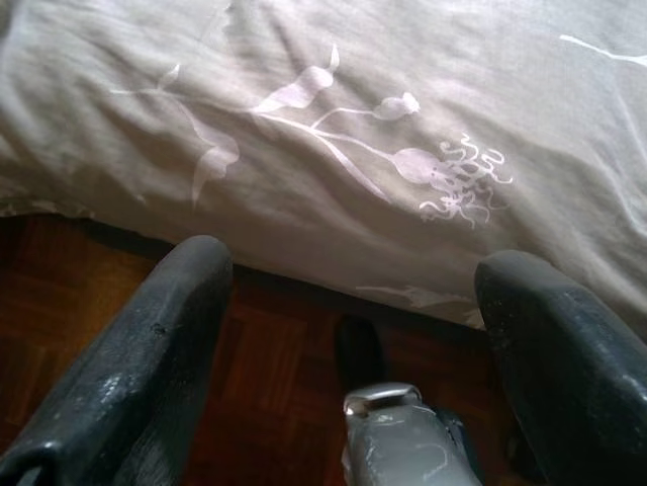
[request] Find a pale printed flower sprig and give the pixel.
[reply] (x=334, y=141)
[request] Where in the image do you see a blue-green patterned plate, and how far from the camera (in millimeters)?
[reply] Can't see any blue-green patterned plate.
